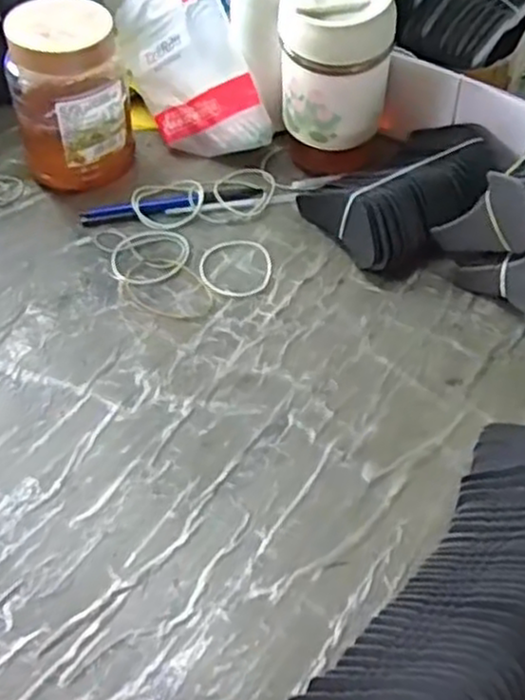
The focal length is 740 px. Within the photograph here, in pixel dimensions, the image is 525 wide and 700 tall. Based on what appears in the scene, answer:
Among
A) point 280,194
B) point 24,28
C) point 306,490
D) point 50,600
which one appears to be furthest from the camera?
point 280,194

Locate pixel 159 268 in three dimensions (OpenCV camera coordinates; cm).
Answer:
(-7.3, -6.0, 53.4)

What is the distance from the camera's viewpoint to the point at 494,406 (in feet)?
1.558

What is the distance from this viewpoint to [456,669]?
35.2 cm

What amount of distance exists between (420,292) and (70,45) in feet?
0.993

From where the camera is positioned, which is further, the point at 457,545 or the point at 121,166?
the point at 121,166

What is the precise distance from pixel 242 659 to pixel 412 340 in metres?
0.228

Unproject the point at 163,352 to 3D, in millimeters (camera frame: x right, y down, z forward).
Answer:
(-64, 1, 493)

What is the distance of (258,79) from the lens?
571 mm

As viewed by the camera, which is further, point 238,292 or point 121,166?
point 121,166

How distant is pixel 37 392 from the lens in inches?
18.61

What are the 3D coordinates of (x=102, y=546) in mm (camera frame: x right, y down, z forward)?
(-85, 104, 415)

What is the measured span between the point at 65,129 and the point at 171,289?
0.140m

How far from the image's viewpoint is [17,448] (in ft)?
1.473

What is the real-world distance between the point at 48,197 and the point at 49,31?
13.0cm

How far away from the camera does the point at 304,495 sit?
0.435 meters

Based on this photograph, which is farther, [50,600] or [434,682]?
[50,600]

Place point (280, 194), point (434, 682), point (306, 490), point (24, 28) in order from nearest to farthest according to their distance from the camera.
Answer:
point (434, 682)
point (306, 490)
point (24, 28)
point (280, 194)

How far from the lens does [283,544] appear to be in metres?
0.417

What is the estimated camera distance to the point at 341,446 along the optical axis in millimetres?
454

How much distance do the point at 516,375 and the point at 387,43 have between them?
0.832 ft

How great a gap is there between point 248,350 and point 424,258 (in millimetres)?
152

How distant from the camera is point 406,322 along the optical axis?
512 mm
